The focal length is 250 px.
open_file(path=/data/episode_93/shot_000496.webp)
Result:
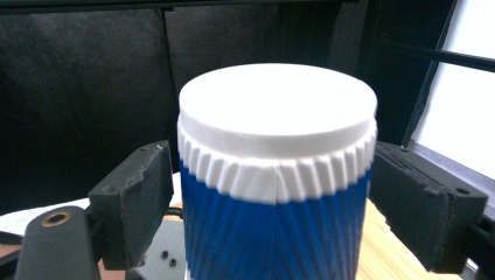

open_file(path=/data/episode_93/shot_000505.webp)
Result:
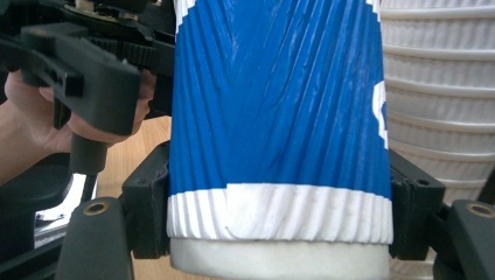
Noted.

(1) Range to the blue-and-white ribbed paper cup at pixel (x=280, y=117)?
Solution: I'd say 56 mm.
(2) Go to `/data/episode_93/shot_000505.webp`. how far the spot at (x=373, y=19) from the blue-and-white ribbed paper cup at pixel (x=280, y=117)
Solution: Straight line: 37 mm.
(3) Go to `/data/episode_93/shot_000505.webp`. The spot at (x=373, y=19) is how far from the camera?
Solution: Approximately 64 mm.
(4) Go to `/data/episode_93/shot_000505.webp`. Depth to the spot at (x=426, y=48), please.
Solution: Maybe 103 mm.
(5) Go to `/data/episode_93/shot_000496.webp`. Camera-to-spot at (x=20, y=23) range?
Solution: Somewhere near 851 mm.
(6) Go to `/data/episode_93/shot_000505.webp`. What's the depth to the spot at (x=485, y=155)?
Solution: Its depth is about 110 mm.
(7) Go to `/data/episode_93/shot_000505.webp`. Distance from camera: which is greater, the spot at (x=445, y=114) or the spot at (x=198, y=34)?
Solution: The farther one is the spot at (x=445, y=114).
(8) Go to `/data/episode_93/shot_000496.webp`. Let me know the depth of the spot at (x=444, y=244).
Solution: Close to 67 mm.
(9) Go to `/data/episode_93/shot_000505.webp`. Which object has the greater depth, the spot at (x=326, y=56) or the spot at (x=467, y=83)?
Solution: The spot at (x=467, y=83).
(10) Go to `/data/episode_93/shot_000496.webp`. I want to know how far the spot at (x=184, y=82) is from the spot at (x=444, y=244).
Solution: The distance is about 1225 mm.
